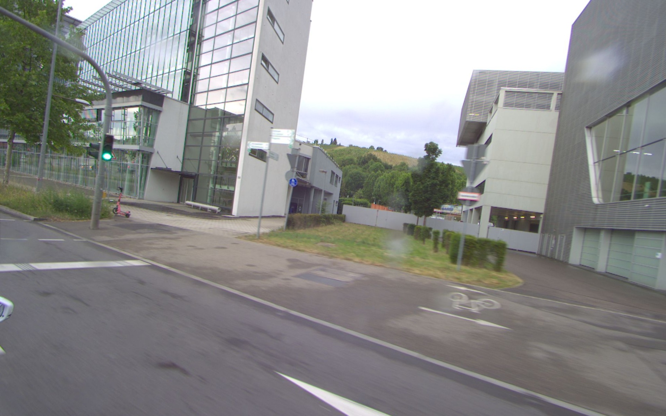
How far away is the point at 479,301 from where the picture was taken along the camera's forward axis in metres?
7.13

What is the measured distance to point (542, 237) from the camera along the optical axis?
36136mm

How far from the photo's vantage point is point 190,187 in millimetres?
32572

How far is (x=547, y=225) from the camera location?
35569mm

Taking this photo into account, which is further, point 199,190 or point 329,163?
point 329,163

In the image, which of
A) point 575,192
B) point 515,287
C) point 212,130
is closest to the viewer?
point 515,287

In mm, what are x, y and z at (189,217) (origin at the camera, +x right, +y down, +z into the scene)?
(-8203, 37, 19311)

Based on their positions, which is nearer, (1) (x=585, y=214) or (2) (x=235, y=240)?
(2) (x=235, y=240)

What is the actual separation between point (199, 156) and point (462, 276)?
2946 centimetres

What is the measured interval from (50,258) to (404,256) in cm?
1055

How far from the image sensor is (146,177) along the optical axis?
3025cm

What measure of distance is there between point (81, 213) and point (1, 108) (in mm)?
7525

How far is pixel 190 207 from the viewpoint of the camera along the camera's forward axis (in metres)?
28.4

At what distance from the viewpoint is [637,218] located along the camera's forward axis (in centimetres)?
2018

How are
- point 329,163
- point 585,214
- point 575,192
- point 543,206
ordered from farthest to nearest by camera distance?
point 329,163 → point 543,206 → point 575,192 → point 585,214

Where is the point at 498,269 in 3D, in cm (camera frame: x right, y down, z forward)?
(583, 177, 1220)

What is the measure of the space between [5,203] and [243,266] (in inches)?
506

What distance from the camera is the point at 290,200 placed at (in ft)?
140

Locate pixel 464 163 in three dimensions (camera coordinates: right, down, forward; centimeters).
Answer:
(397, -158, 1047)

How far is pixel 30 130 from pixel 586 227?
37.9 metres

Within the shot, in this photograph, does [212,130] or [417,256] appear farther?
[212,130]

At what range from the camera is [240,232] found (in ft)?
47.7

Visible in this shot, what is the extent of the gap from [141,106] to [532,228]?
45.1 meters
